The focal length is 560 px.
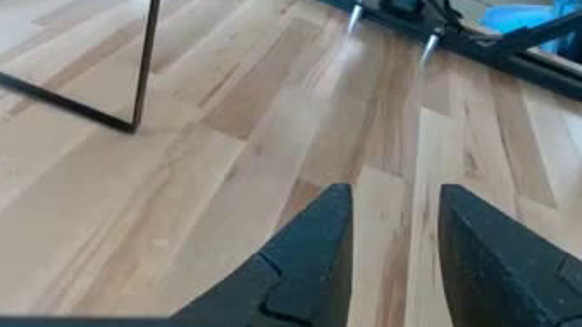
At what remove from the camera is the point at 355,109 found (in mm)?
513

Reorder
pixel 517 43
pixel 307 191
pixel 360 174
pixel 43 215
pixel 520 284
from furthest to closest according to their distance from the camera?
pixel 517 43, pixel 360 174, pixel 307 191, pixel 43 215, pixel 520 284

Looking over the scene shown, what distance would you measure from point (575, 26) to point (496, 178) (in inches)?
12.94

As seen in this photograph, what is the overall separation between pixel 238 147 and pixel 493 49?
458 millimetres

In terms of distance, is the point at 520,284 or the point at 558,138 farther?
the point at 558,138

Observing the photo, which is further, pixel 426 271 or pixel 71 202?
pixel 426 271

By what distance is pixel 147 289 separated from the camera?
296 millimetres

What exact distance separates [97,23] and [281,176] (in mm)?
238

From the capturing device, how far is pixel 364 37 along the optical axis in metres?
0.68

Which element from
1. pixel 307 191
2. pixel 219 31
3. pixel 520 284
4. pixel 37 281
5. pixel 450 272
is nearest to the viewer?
pixel 520 284

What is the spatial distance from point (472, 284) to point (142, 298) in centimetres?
23.5

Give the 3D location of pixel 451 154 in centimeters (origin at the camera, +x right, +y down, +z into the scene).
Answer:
(14.7, -0.9, 49.9)

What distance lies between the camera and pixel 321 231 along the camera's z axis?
0.271ft

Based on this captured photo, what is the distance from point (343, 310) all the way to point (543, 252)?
31 mm

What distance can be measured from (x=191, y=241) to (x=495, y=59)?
21.65 inches

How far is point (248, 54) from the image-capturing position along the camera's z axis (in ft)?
1.78

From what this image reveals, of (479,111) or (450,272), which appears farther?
(479,111)

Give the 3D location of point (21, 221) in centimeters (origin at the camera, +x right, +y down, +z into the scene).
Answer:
(-13.9, 2.9, 31.0)

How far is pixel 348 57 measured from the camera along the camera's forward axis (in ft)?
2.00

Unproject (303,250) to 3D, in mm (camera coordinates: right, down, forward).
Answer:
(2, 12, 77)

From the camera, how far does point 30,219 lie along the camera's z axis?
0.31 m

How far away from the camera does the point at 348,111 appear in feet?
1.67

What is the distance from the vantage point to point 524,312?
0.07 m
